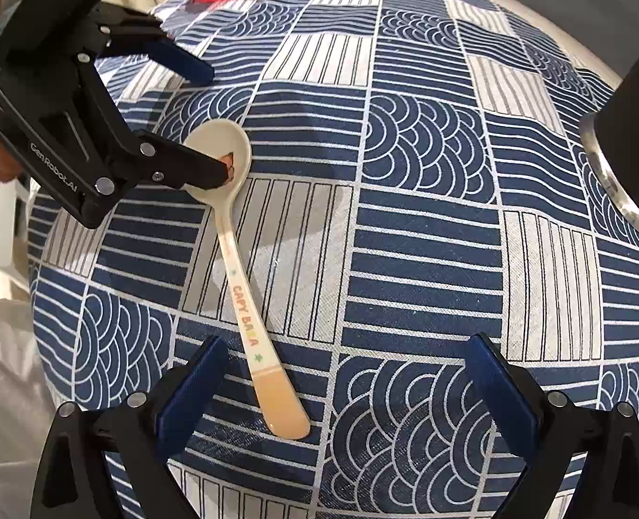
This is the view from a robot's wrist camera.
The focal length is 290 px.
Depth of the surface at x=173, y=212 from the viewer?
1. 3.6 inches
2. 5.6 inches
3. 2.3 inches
2. 5.6 inches
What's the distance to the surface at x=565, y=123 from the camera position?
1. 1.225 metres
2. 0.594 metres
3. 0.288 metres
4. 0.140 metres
4. 0.140 metres
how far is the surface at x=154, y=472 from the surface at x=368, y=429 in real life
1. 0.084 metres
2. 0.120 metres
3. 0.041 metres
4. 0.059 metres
1. 0.084 metres
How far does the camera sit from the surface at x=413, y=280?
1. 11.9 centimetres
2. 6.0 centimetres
1. 11.9 centimetres
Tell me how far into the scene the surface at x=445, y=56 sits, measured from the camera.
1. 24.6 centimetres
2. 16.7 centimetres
2. 16.7 centimetres
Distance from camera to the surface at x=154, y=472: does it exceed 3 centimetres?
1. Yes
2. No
1. Yes
